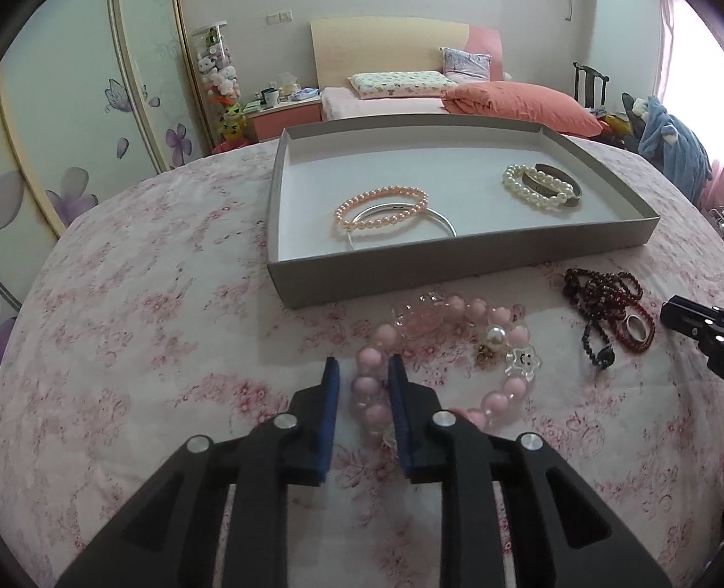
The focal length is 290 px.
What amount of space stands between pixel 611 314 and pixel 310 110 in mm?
1896

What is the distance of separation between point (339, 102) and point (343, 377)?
173.4cm

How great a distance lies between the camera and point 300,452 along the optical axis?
0.220 ft

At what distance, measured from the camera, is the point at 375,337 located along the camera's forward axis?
0.446ft

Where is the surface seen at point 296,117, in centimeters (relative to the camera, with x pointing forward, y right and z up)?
(156.0, -41.9, 112.4)

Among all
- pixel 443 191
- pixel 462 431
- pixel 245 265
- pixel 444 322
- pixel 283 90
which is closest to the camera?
pixel 462 431

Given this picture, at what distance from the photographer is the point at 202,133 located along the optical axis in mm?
1637

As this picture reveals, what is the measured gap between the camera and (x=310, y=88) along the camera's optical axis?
1.60 metres

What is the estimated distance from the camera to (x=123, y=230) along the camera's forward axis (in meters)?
0.23

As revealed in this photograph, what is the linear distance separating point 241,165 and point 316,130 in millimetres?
95

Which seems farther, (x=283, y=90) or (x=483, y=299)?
(x=283, y=90)

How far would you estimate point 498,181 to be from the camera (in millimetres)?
228

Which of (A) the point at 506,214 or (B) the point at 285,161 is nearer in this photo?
(A) the point at 506,214

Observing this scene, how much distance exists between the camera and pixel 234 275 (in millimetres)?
173

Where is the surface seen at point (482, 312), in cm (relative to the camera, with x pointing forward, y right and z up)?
(14.0, 6.2, -1.0)

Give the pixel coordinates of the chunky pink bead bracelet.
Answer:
(440, 365)

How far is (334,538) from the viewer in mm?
82
